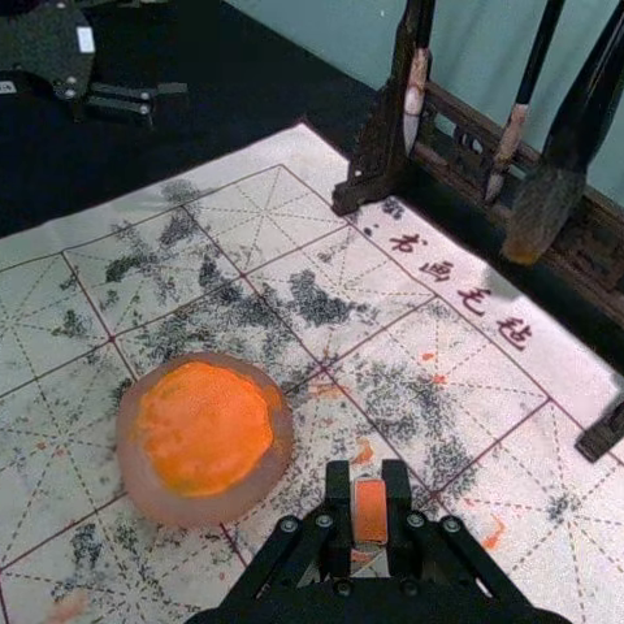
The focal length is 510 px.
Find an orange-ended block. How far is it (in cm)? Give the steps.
Location: (368, 490)
Edge pixels: (370, 480), (370, 541)
Span in the image = 541 - 480 = 61 px
True span: about 1.7 cm
Distance from the camera = focal length * true span / span in the image = 510 * 1.7 / 61 = 14.2 cm
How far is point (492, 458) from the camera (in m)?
0.286
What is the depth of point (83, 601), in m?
0.239
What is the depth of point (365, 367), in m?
0.324
